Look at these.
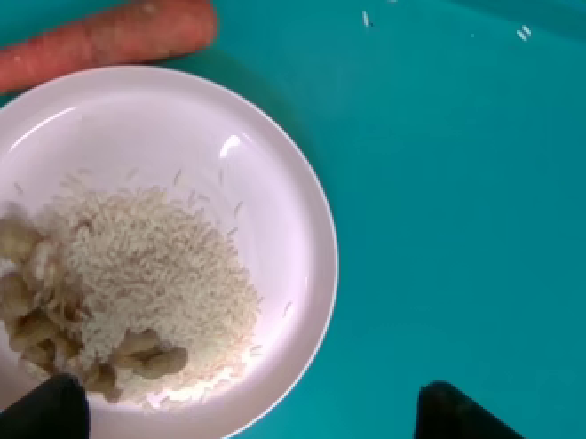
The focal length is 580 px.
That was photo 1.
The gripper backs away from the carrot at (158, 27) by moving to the right.
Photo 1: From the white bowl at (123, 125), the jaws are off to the right as seen in the photo.
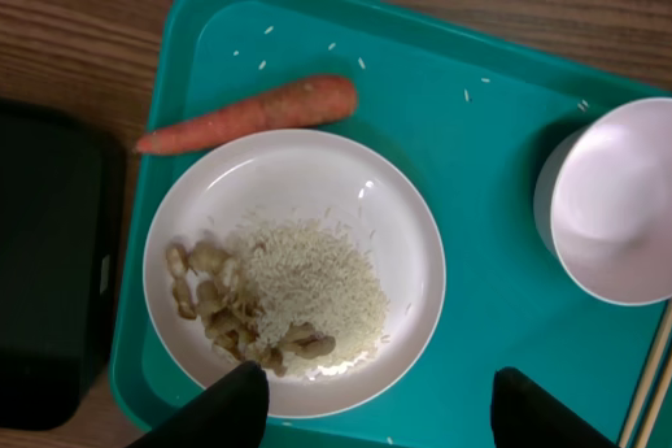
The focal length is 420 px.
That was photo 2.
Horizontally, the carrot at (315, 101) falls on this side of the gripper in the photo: left
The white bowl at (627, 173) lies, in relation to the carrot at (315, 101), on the right side of it in the image.
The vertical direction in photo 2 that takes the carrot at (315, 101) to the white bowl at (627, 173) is down.
